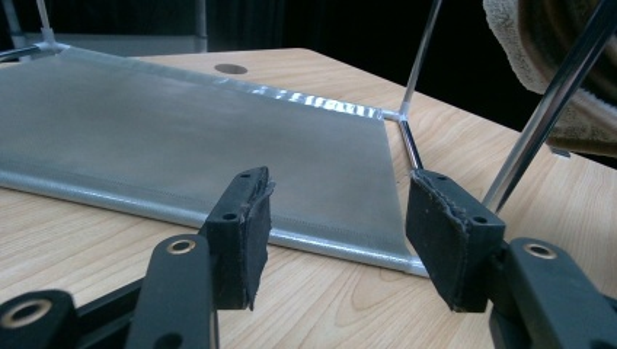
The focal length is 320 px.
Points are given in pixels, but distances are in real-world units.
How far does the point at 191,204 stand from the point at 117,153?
87 millimetres

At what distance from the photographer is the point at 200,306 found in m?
0.052

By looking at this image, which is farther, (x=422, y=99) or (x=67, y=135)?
(x=422, y=99)

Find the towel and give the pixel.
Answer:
(553, 44)

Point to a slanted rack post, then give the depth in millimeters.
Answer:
(537, 115), 141 millimeters

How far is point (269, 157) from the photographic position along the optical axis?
283 mm

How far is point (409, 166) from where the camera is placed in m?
0.319

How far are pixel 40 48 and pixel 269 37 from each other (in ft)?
6.755

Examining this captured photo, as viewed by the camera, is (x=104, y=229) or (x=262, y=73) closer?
(x=104, y=229)

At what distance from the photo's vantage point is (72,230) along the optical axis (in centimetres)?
18.1

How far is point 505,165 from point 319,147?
0.605ft

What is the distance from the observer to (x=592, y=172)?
1.273 ft

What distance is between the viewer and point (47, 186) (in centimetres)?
20.1

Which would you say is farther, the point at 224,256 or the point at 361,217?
the point at 361,217

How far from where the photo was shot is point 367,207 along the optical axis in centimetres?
24.8

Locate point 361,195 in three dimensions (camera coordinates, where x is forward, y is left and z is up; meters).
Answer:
(0.259, -0.044, -0.017)

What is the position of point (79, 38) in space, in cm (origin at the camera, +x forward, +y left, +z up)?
(134.0, 98.1, 58.4)

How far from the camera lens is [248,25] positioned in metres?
2.129

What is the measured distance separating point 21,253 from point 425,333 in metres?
0.216
